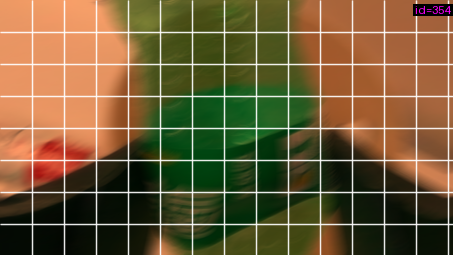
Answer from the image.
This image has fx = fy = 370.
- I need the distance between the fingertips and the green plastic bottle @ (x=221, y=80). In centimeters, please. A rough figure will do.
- Roughly 5 centimetres
